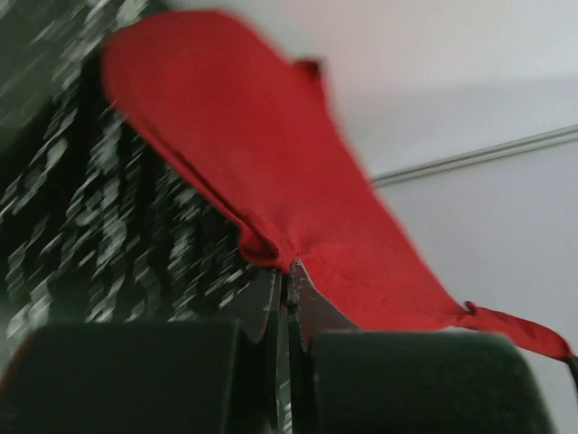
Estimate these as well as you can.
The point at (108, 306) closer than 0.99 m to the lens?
yes

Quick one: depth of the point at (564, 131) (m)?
0.804 m

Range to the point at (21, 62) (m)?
0.374 m

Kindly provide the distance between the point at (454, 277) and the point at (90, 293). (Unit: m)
0.791 m

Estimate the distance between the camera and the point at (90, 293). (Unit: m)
0.393 m

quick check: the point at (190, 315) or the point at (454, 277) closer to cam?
the point at (190, 315)

